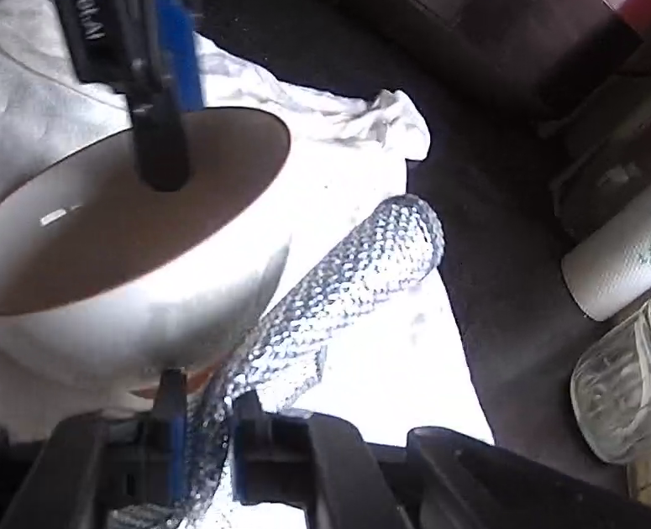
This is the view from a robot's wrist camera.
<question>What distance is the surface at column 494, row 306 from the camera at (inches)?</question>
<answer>The camera is 16.3 in from the surface at column 494, row 306.</answer>
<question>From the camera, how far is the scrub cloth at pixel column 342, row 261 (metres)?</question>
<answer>Roughly 0.145 m.</answer>
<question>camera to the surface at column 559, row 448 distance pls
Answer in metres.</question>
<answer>Around 0.375 m.</answer>
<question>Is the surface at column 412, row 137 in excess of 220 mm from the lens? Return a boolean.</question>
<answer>true</answer>
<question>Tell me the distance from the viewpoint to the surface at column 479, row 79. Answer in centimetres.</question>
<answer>Somewhere near 54.9 cm.</answer>
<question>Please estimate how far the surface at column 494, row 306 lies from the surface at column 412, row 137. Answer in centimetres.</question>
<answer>My estimate is 13.5 cm.</answer>
